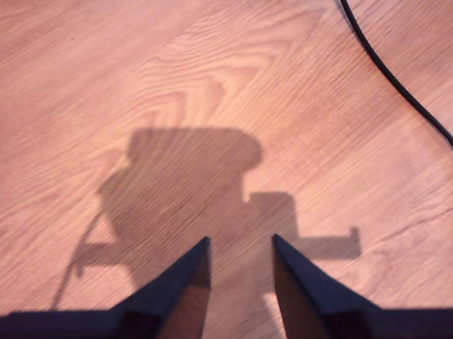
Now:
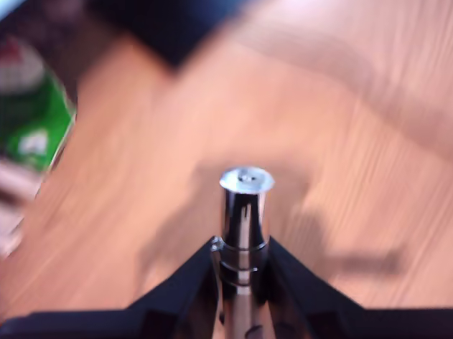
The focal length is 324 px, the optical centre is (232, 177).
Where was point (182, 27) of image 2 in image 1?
out of view
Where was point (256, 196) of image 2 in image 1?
moved
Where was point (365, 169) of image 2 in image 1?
[317, 68]
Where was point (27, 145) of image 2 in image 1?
out of view
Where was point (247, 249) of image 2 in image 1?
moved
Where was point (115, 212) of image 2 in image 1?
[52, 34]
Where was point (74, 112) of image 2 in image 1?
out of view
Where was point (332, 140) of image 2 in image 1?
[297, 33]
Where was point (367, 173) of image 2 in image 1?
[317, 73]
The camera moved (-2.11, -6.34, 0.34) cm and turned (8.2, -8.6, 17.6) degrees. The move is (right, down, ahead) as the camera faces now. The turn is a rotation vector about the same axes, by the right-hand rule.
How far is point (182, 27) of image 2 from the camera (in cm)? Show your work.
Match in image 1: out of view, so can't triangulate
Depth ≈ 33.8 cm
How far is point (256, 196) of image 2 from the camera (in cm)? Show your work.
Match in image 1: it moved, so can't triangulate
Depth ≈ 9.0 cm
